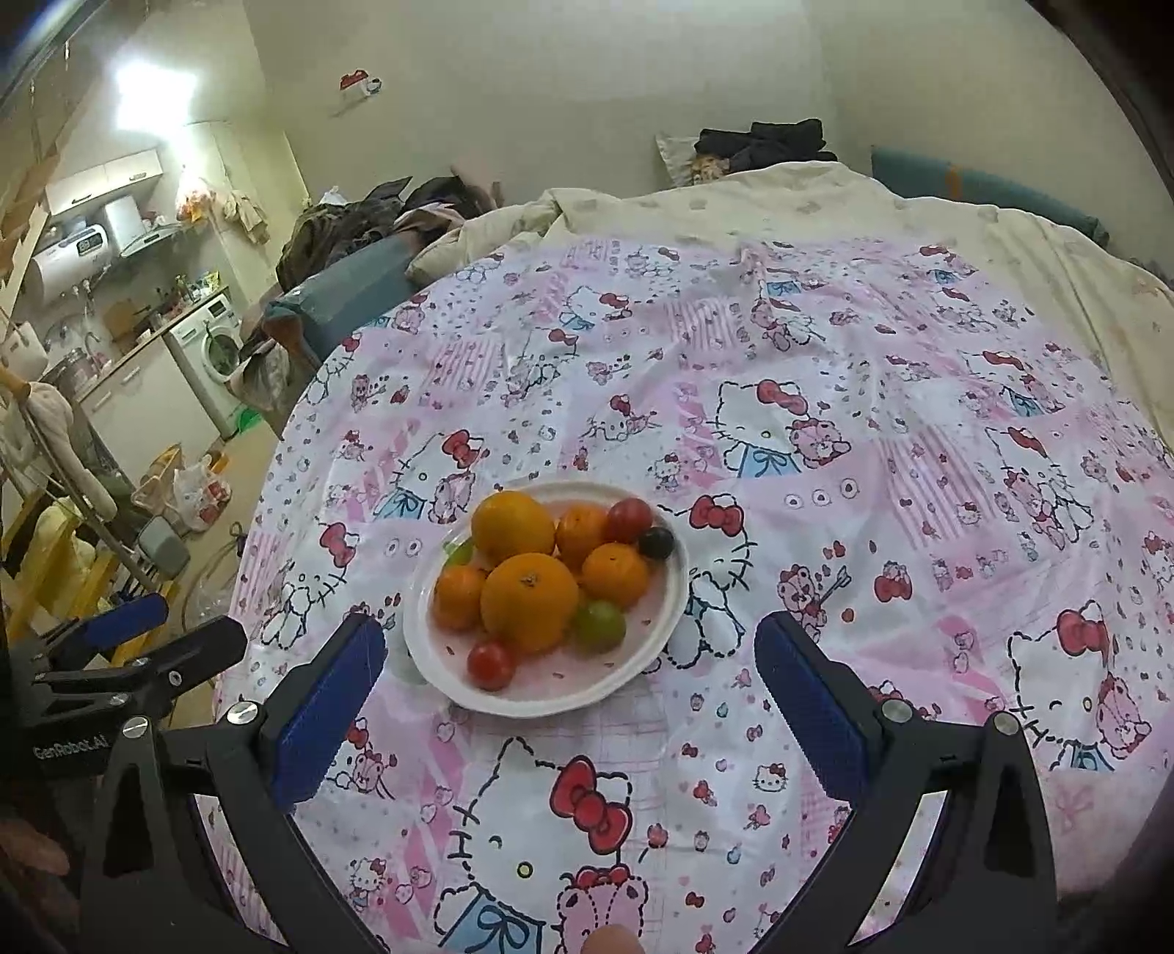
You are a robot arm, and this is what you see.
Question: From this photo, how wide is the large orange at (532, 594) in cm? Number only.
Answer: 5.6

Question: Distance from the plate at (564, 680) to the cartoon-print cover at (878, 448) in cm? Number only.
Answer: 28.7

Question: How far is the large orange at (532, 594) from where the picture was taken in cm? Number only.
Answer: 25.9

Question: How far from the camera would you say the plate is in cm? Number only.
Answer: 25.8

